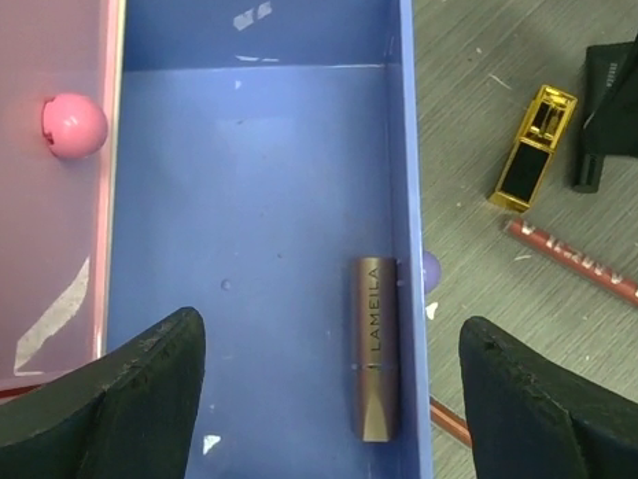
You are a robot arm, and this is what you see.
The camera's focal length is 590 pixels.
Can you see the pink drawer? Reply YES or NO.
YES
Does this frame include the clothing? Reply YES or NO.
NO
